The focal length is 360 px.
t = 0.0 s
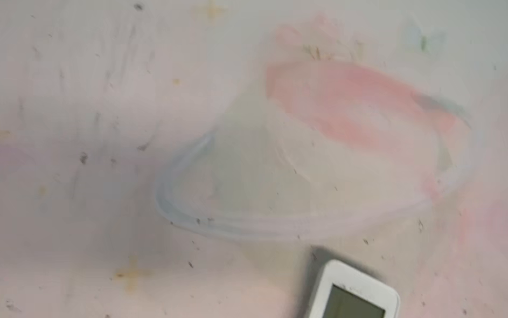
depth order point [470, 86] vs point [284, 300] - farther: point [470, 86]
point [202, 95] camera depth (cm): 29
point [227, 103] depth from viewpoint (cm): 30
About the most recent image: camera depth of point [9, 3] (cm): 29
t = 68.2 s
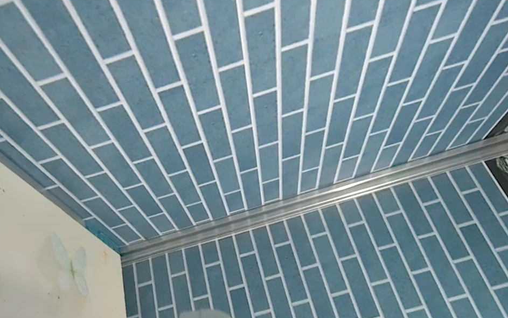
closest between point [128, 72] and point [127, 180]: point [128, 72]
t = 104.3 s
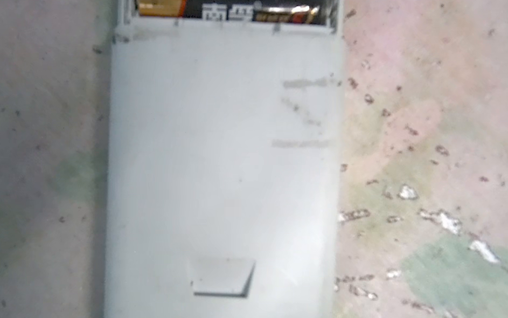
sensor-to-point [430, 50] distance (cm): 11
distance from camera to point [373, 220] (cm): 10
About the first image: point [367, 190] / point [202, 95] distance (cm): 15
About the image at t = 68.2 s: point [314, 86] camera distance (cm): 55
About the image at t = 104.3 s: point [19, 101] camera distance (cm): 9
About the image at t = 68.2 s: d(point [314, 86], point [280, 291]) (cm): 41
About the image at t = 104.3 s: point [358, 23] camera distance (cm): 11
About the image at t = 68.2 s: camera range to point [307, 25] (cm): 46
